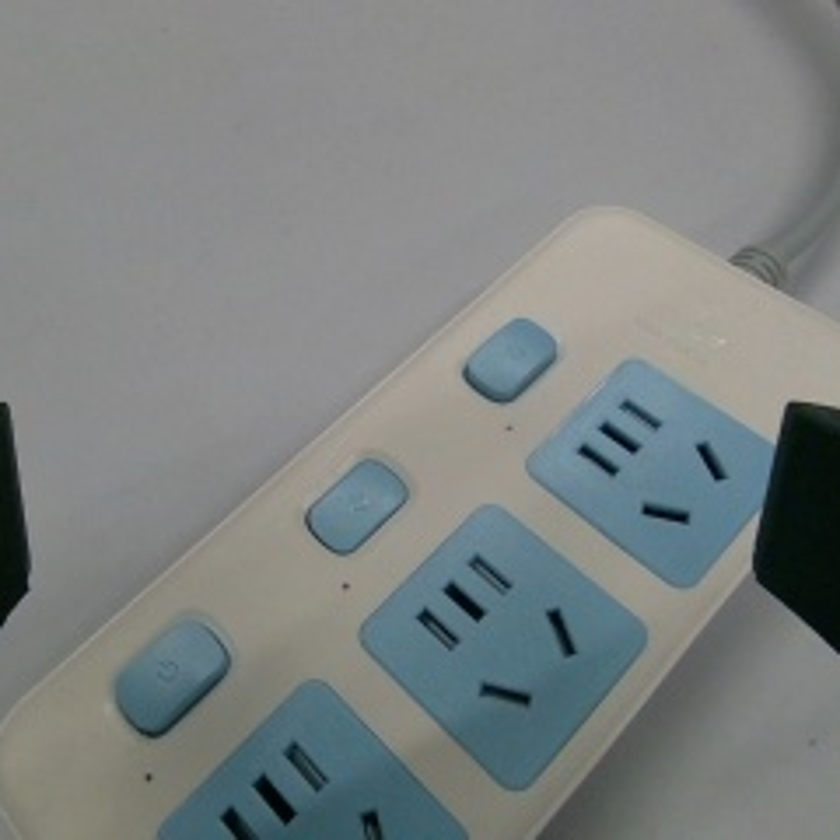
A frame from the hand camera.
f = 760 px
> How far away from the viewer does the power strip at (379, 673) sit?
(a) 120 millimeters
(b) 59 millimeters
(a)
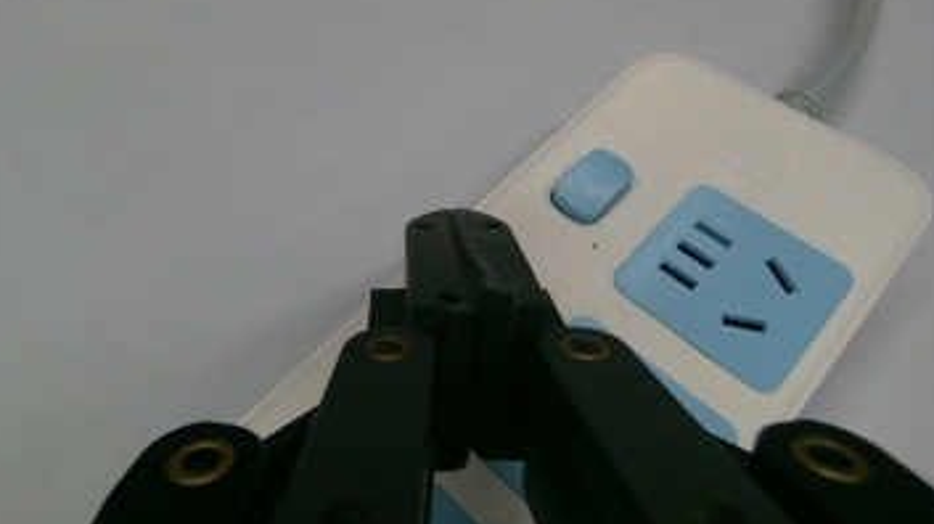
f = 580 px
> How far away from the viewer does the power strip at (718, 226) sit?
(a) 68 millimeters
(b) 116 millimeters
(b)
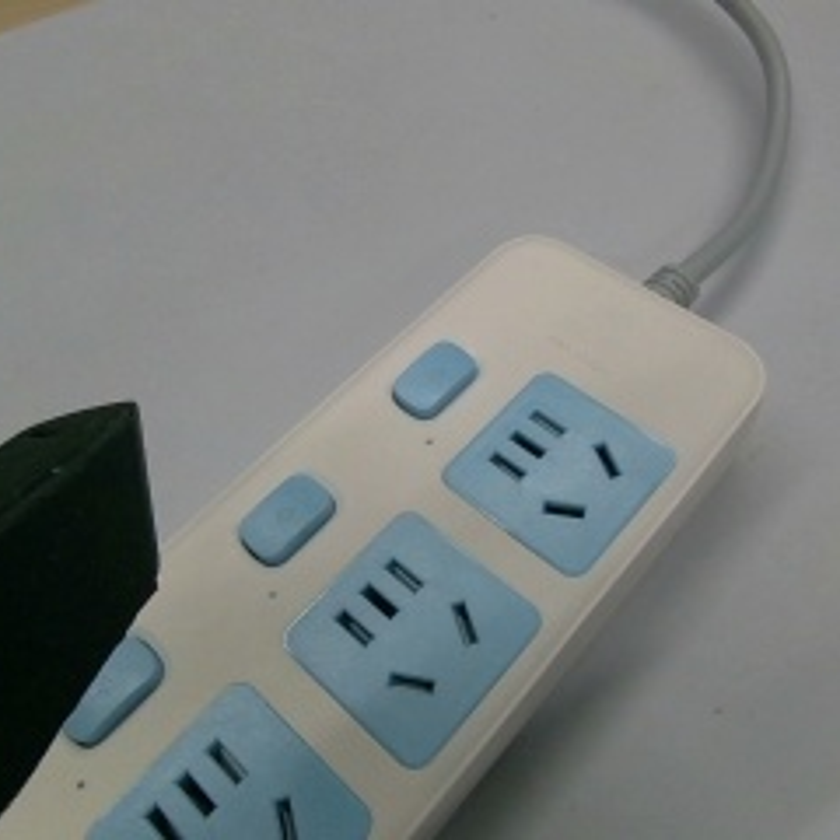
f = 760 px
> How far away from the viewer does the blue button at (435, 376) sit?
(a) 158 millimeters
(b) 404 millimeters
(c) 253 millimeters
(a)
